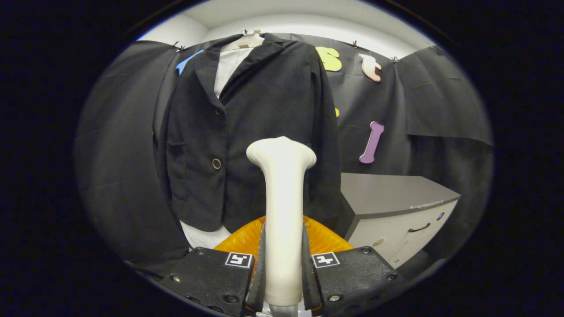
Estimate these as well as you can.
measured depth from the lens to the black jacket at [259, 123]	25.7 centimeters
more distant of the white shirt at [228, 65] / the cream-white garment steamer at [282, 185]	the white shirt
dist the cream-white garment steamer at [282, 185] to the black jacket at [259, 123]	17.3 centimeters
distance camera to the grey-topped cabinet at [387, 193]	29.0 centimeters
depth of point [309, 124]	26.8 centimeters
